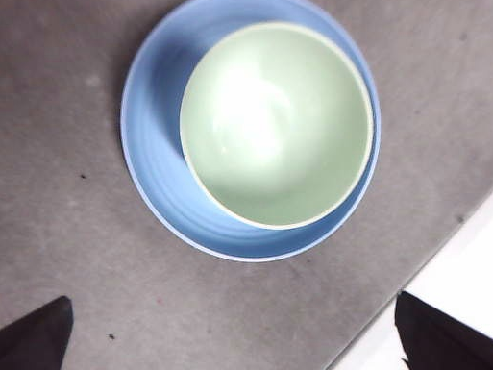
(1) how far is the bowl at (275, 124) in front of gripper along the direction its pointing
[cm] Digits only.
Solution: 24.4
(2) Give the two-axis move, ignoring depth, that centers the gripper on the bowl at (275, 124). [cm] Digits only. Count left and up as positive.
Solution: (-3.0, 0.6)
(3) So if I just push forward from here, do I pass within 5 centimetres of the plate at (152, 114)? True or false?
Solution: False.
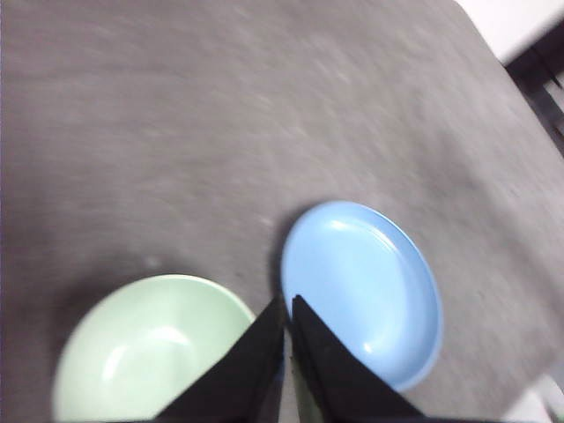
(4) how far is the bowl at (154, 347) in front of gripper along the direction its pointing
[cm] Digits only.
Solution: 15.6
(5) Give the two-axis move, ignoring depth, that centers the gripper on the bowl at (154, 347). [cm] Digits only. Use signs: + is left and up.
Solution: (10.7, -14.2)
